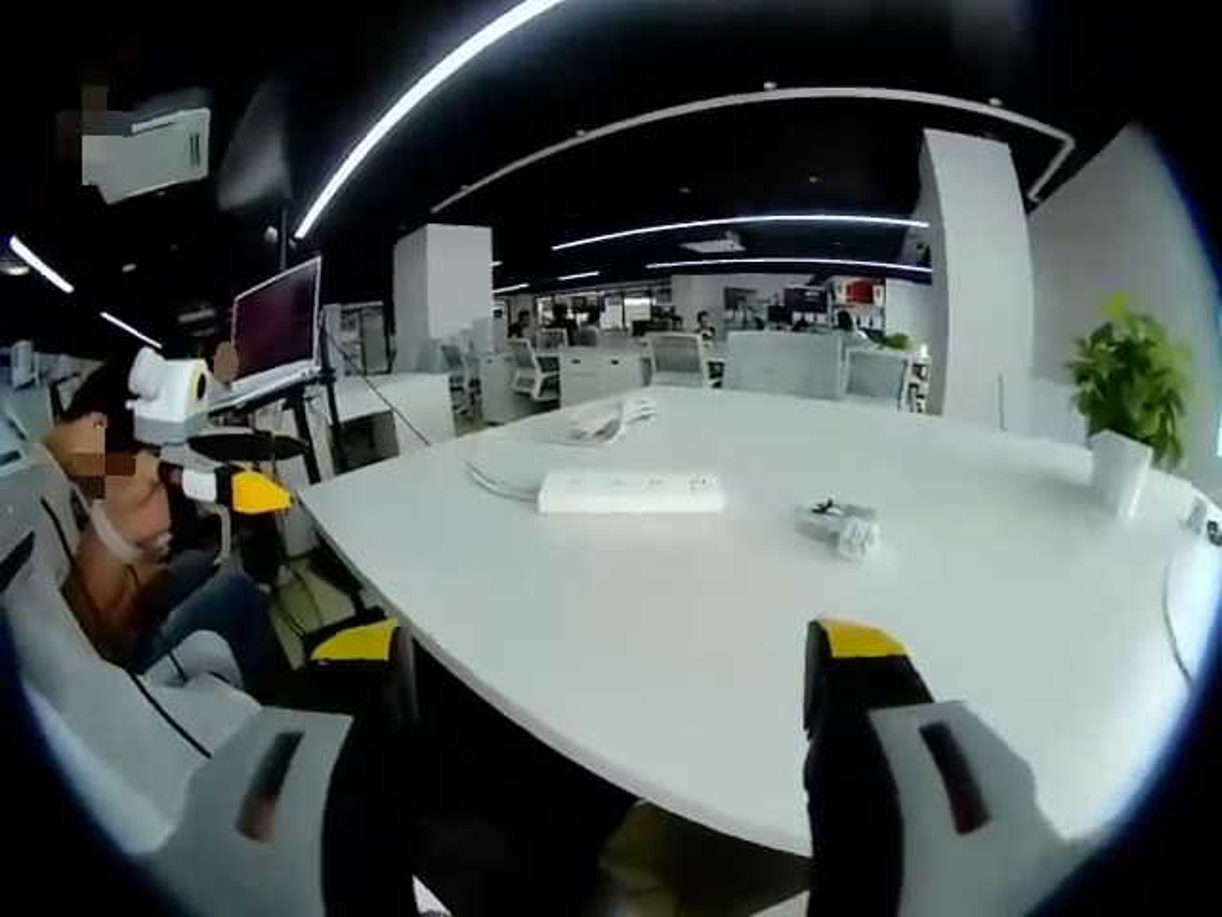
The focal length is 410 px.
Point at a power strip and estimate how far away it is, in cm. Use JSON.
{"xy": [569, 491], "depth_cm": 44.5}
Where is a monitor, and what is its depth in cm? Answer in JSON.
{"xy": [277, 310], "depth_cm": 61.8}
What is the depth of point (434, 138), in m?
2.402
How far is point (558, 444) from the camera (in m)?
0.726
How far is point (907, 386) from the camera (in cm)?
184.0
